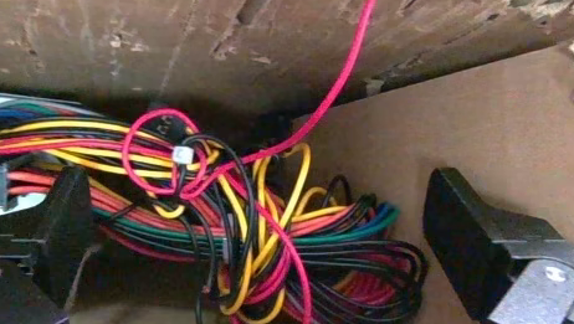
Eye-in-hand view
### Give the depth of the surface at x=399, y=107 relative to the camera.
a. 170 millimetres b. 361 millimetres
a. 170 millimetres

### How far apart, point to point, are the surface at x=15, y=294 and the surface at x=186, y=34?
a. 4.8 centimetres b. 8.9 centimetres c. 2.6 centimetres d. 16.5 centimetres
b. 8.9 centimetres

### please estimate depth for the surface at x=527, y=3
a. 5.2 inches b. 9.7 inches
a. 5.2 inches

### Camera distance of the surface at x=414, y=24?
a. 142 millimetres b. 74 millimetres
a. 142 millimetres

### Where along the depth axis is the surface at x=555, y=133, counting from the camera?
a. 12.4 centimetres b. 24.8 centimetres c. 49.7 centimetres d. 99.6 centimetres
a. 12.4 centimetres

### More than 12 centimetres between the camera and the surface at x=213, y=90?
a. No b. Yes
b. Yes

